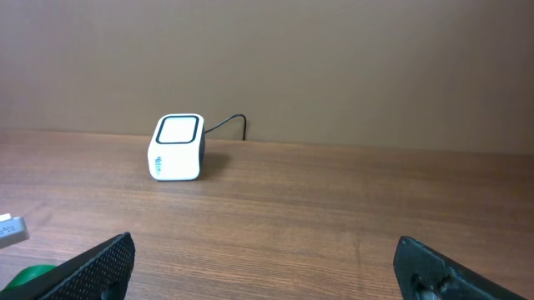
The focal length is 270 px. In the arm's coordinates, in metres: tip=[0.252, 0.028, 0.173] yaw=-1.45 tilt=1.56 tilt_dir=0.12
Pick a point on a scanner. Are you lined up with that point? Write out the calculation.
Scanner: at (178, 147)
Where the gripper would land, going straight down: below the image
Error right in the image ~ -0.151 m
Error up in the image ~ 0.354 m
Image right, in the arm's axes = (cos(yaw), sin(yaw)) = (cos(-1.45), sin(-1.45)) = (0.121, -0.993)
Image up, in the arm's axes = (-sin(yaw), cos(yaw)) = (0.993, 0.121)
Move = error right * image right + error up * image up = -0.151 * (0.121, -0.993) + 0.354 * (0.993, 0.121) = (0.333, 0.193) m
Target = tip + move = (0.252, 0.028) + (0.333, 0.193) = (0.585, 0.221) m
Distance to move = sqrt(0.333**2 + 0.193**2) = 0.385 m
Lined up (within 0.02 m)? 0.385 >= 0.02, so no
